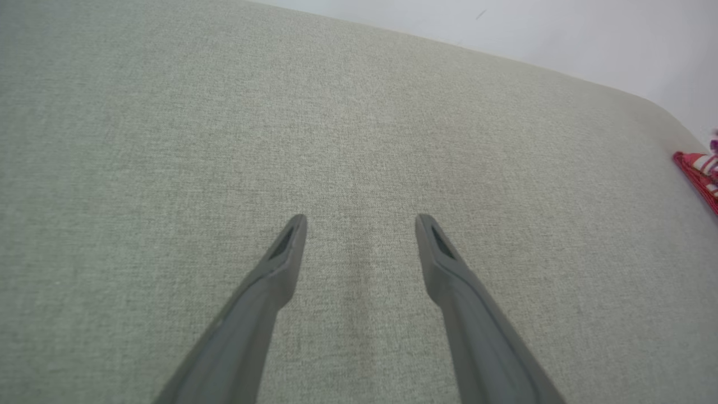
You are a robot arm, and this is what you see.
(1) Let me check the distance from the surface at column 511, row 86 to the surface at column 414, row 89. (in cm)
Solution: 14.0
(2) What's the distance from my viewpoint to the surface at column 414, row 89 in cm?
Solution: 23.8
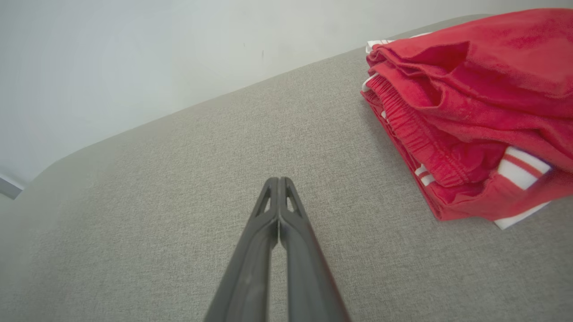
(3) Let me check the distance from the surface at column 145, row 81 to the surface at column 462, row 274. (in cm)
Solution: 68.1
(4) What's the distance from my viewpoint to the surface at column 465, row 182 in cm?
Solution: 13.4
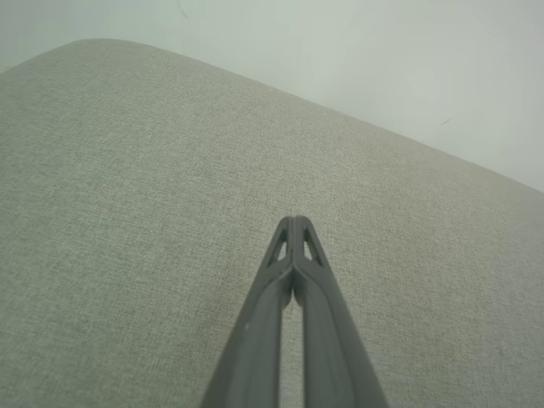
(5) Let me check the distance from the surface at column 312, row 35 to the surface at column 97, row 139. (in cm)
Solution: 41.7
(6) What's the distance from my viewpoint to the surface at column 109, row 152 in cm?
Solution: 22.3
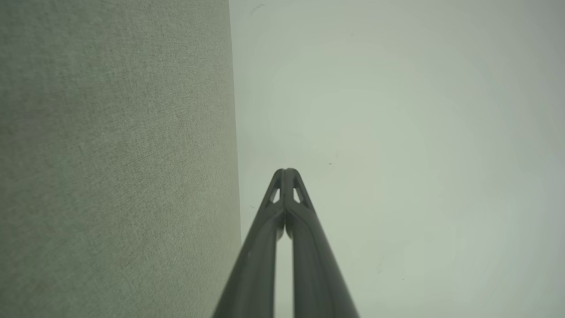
(7) Let me check the distance from the surface at column 167, row 295 to the surface at column 500, row 57. (in cm)
Solution: 77.2
(8) What's the distance from my viewpoint to the surface at column 500, row 57 in cm?
Solution: 47.8
